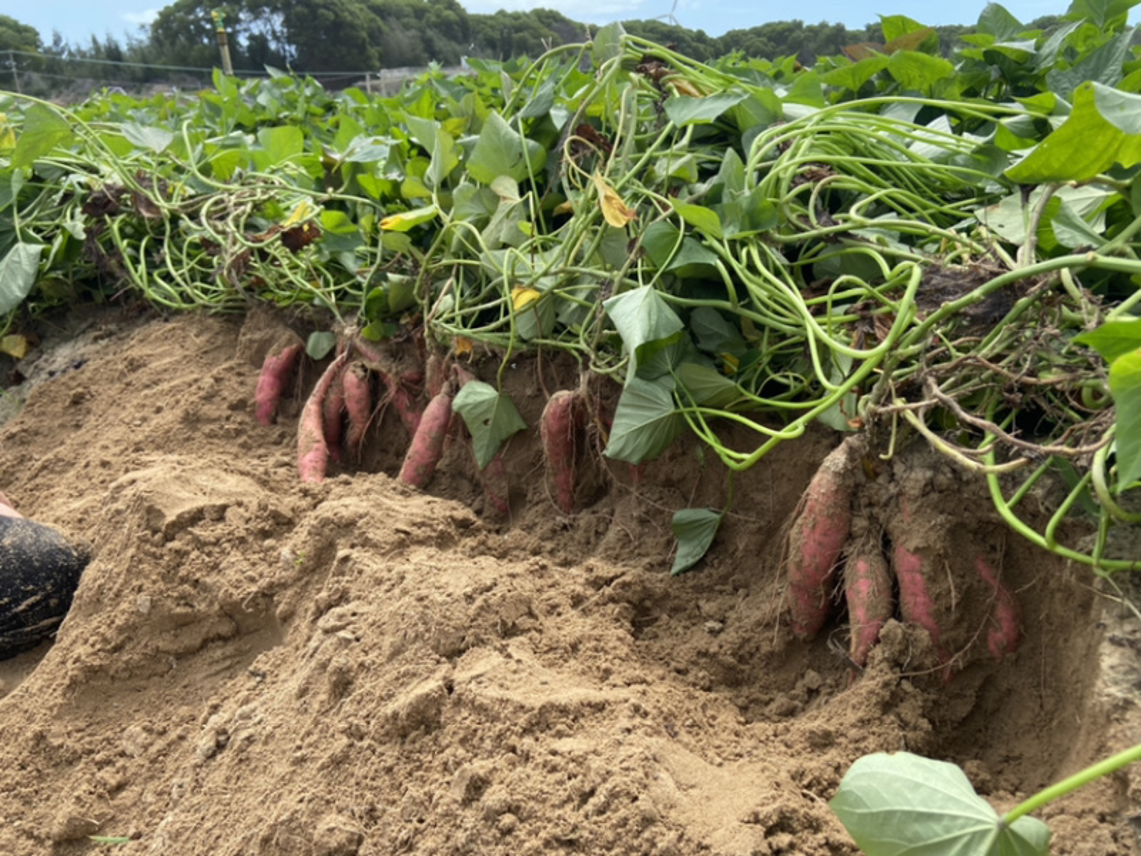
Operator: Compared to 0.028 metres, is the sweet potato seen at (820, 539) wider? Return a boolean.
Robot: true
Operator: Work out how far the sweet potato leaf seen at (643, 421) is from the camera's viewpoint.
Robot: 134.9 centimetres
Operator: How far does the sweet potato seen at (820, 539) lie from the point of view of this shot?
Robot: 122.9 centimetres
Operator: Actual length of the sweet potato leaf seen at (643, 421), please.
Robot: 9.8 centimetres
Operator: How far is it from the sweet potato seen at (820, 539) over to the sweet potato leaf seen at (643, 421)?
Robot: 23.0 centimetres
